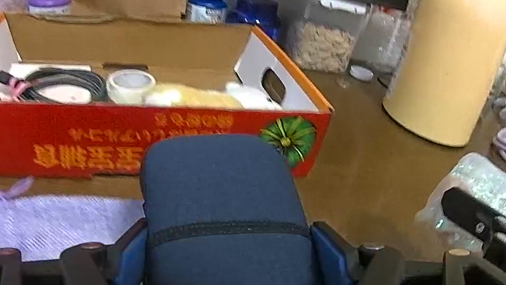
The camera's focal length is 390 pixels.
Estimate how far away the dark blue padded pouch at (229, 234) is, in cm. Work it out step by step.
Actual span ≈ 5.7 cm
Edge pixels: (145, 237), (311, 233)
Apparent span = √((311 − 145)² + (237 − 233)²) = 166 px
Distance from the camera = focal length × actual span ÷ apparent span = 390 × 5.7 ÷ 166 = 13.4 cm
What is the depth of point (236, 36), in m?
0.499
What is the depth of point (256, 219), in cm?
13.1
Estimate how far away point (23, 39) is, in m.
0.427
